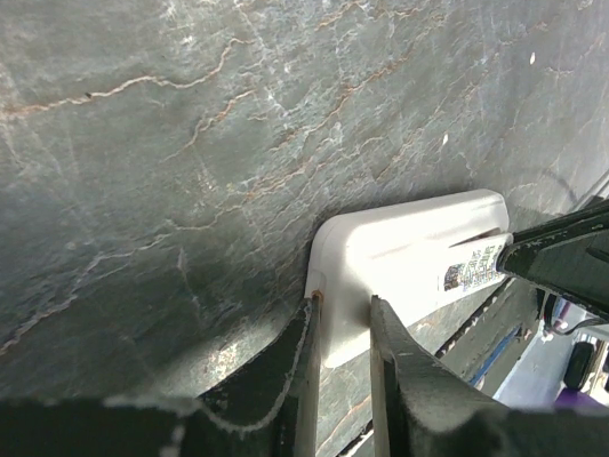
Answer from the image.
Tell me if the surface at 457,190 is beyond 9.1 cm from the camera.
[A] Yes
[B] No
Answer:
[A] Yes
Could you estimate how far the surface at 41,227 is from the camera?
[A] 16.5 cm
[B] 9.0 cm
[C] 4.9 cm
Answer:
[B] 9.0 cm
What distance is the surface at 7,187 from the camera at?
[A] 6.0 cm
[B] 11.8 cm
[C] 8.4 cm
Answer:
[C] 8.4 cm
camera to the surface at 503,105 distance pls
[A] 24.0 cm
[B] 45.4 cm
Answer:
[A] 24.0 cm
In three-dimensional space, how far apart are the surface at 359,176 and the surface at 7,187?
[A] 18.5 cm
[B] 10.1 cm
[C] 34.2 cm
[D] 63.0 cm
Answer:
[B] 10.1 cm
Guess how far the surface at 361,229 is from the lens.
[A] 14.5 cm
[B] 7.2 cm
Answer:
[A] 14.5 cm
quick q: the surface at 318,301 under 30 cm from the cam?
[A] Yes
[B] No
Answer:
[A] Yes
